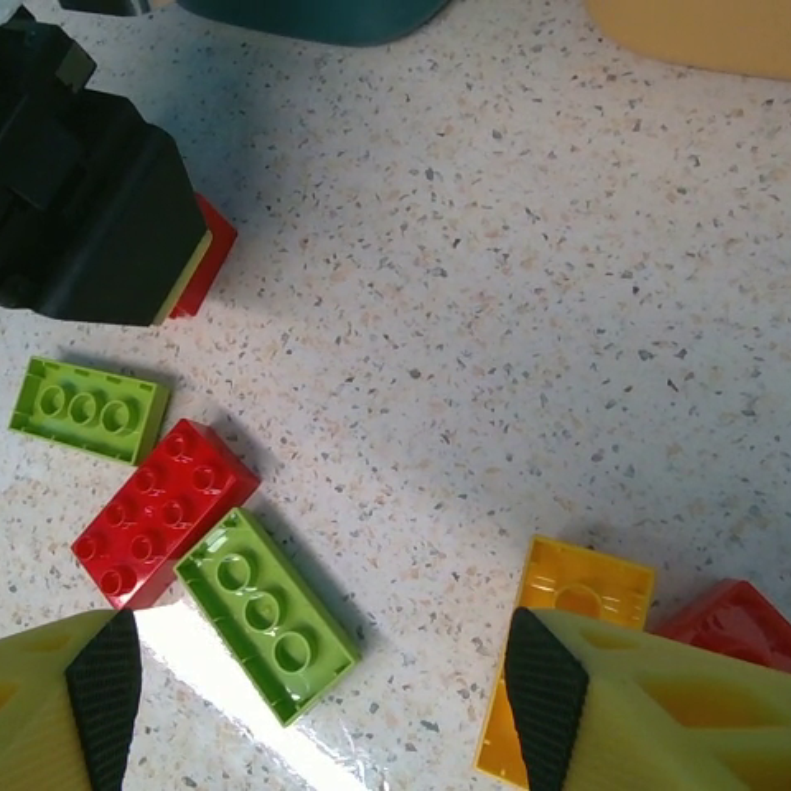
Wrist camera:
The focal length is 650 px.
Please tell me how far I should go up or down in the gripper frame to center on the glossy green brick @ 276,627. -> down 0.083 m
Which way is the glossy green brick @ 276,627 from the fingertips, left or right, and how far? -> left 0.014 m
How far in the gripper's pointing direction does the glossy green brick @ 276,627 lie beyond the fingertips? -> 0.085 m
